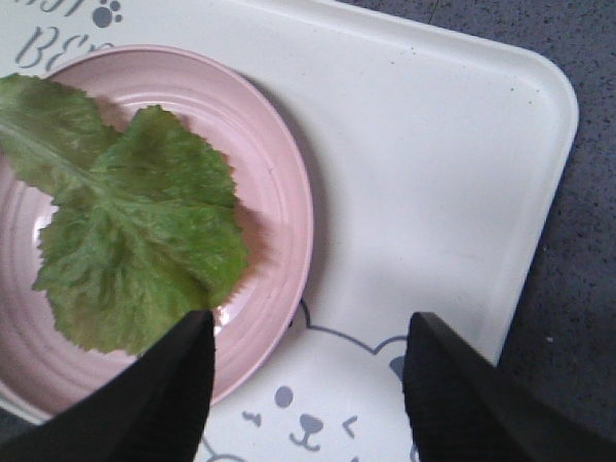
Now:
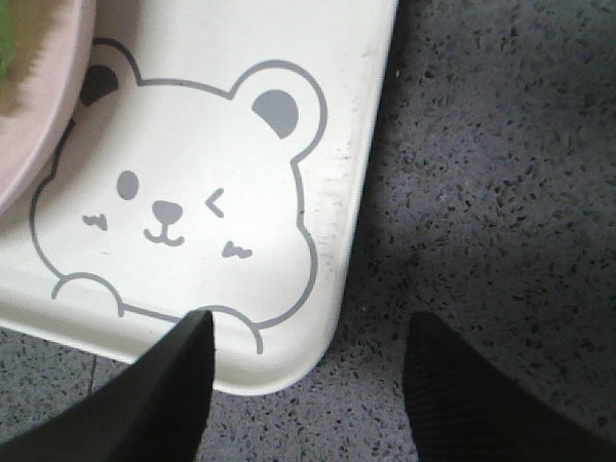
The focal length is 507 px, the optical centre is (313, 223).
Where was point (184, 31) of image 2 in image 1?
[347, 299]
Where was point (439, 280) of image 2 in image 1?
out of view
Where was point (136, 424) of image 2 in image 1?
on the gripper
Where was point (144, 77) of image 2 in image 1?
[313, 323]
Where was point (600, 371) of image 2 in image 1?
out of view
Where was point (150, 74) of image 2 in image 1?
[318, 323]
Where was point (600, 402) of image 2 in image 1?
out of view
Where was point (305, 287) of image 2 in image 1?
out of view
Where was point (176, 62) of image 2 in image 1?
[337, 318]
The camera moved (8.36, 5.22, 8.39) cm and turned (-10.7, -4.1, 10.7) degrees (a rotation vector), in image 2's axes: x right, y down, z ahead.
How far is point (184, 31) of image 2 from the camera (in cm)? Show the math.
Match in image 1: (347, 299)
Lens distortion: small
Corrected for the turn = (347, 299) rotated by (10.7, 4.1, -10.7) degrees = (388, 193)
Parallax in x = 388 - 184 = 204 px
Pixels from centre = 388 - 313 = 75 px
Depth = (focal length * move right - pixels from centre * move ahead) / parallax = (507 * 8.36 - 75 * 8.39) / 204 = (4238.52 - 629.25) / 204 = 3609.27 / 204 = 17.7 cm
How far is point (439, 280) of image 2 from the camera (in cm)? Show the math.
Match in image 1: out of view, so can't triangulate
Depth ≈ 16.2 cm
